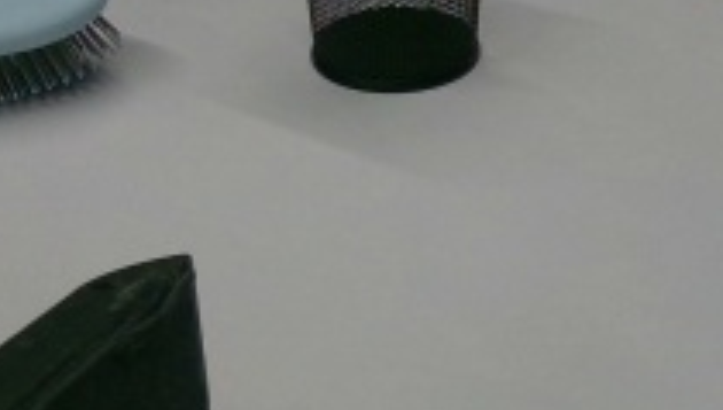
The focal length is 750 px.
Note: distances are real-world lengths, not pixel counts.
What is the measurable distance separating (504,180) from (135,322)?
8.95 inches

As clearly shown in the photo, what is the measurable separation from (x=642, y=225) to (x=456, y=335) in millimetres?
86

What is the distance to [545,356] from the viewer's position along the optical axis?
0.704 ft

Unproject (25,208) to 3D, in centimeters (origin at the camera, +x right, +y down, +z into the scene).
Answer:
(-12.1, 0.2, 29.7)

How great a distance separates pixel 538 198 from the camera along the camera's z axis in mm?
277

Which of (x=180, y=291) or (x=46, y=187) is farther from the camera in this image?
(x=46, y=187)

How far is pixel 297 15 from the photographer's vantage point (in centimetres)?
42.4

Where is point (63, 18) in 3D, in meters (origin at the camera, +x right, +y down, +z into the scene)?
(-0.123, -0.078, 0.342)

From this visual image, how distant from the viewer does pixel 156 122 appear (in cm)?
34.2

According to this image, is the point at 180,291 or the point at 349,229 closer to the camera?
the point at 180,291

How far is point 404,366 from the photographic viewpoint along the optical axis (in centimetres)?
21.7

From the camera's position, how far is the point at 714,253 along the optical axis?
24.3cm

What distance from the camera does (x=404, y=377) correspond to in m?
0.215

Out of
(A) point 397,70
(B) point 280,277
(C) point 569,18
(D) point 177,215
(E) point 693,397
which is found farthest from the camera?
(C) point 569,18

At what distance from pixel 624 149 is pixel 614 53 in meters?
0.090

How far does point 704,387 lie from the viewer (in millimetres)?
199

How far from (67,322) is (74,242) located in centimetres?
21.7

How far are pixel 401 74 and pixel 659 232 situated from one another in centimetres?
14.2

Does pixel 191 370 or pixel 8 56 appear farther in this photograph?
pixel 8 56

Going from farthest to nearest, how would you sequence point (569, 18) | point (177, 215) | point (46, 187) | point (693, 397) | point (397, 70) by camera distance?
1. point (569, 18)
2. point (397, 70)
3. point (46, 187)
4. point (177, 215)
5. point (693, 397)

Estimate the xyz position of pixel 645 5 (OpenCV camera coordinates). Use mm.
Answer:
(161, -114, 410)

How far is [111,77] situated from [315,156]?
0.125m

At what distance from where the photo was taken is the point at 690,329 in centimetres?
21.7
